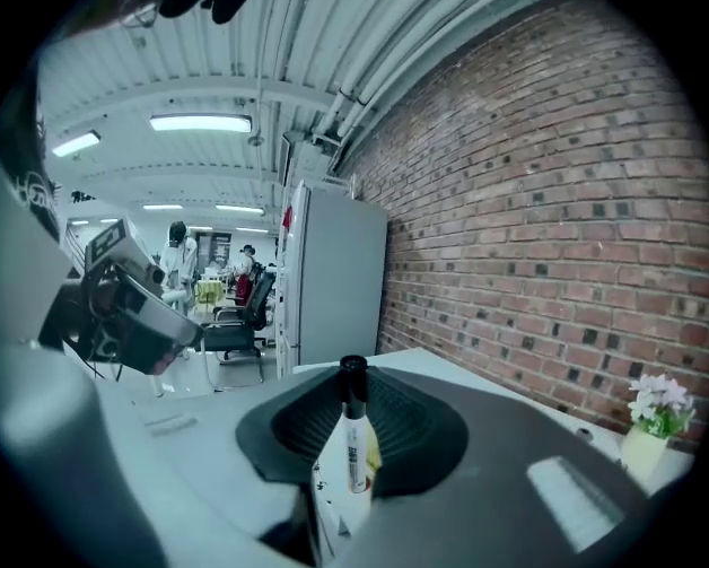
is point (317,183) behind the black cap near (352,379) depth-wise yes
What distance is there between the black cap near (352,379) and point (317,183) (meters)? 1.646 meters
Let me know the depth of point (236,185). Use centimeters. 282.5 centimeters
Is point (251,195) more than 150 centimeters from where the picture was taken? yes
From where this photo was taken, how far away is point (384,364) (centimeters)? 61.9 centimeters
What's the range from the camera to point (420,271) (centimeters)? 83.8 centimeters
